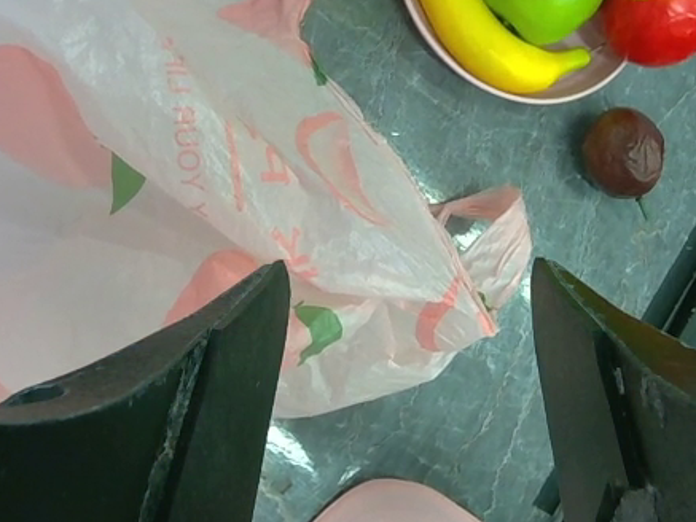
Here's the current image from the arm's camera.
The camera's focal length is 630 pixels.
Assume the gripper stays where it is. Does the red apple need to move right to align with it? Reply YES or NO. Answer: NO
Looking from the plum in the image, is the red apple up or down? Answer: up
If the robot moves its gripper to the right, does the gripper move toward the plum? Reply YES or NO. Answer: YES
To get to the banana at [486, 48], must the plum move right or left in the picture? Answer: left
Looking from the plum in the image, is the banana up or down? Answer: up
